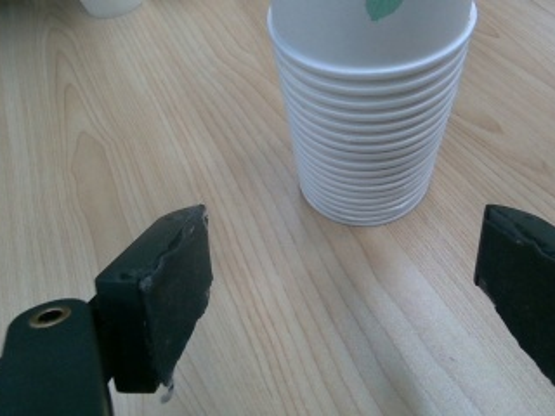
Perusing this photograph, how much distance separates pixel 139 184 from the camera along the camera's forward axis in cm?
23.2

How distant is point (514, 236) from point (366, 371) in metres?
0.102

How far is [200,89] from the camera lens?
0.271 meters

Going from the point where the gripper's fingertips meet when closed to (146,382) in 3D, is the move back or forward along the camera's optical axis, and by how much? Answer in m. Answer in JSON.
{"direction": "back", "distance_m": 0.041}

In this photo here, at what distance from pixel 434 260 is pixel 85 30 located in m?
0.337

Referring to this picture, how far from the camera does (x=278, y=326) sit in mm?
172

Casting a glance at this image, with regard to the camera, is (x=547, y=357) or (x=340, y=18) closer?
(x=547, y=357)

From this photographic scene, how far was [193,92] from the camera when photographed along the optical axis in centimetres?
27.0

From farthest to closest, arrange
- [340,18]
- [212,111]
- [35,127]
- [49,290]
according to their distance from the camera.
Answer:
[35,127] → [212,111] → [49,290] → [340,18]

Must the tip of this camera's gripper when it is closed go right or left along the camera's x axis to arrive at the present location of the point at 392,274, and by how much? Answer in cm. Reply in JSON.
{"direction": "right", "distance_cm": 3.5}

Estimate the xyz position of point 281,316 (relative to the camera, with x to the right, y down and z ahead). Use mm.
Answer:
(2, 50, 174)

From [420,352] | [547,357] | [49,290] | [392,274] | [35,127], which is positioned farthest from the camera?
[35,127]

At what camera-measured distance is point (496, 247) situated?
0.083m

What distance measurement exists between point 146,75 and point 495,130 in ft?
0.797

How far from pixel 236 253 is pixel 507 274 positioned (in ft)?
0.449

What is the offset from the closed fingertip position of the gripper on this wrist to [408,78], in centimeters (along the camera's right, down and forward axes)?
(2.2, -4.8, 0.5)

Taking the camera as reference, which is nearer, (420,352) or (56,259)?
(420,352)

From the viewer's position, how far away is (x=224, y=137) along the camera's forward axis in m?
0.242

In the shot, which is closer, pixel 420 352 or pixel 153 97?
pixel 420 352

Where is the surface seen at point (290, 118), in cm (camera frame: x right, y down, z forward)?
(0.6, -3.8, 16.0)

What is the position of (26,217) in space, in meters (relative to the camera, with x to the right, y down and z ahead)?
(-0.145, 0.006, 0.233)

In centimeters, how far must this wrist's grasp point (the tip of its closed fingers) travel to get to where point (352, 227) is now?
8.3

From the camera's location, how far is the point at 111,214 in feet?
0.735

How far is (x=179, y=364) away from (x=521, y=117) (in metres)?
0.229

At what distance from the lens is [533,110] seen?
212 mm

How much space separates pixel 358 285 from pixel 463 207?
0.070 m

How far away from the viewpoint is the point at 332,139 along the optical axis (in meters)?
0.144
